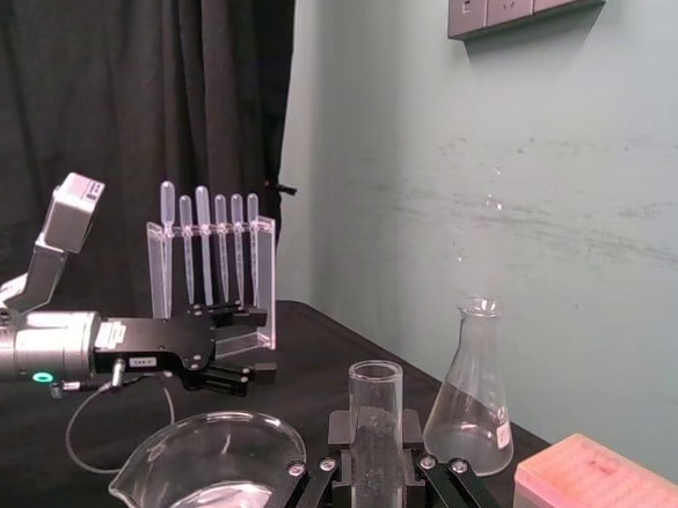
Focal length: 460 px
The actual distance between point column 532, row 215 and point column 293, row 225 is close to 0.875 metres.
Point column 173, row 433 lies at roughly 0.268 metres from the camera.
Of point column 576, row 453 and point column 227, row 495, the one nearer the lens is point column 227, row 495.
Of point column 293, row 225 and point column 604, row 172, the more distant from the viewpoint is point column 293, row 225.
The photo places point column 124, row 296 at a depth of 1.219 metres.
Point column 532, row 215 sits 0.744 metres from the camera.
